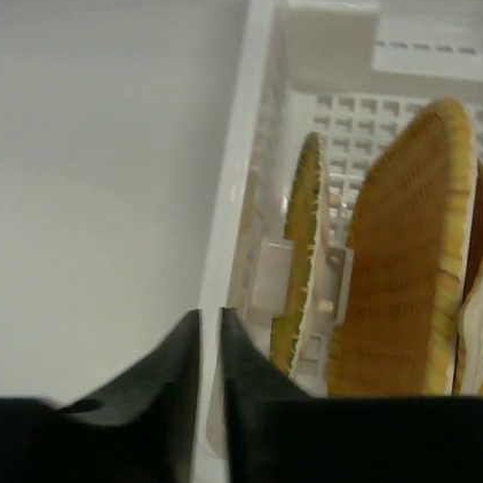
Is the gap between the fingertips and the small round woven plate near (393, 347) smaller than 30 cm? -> yes
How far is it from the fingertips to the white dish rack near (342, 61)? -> 30.8 cm
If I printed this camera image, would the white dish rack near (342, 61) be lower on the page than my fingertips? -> no
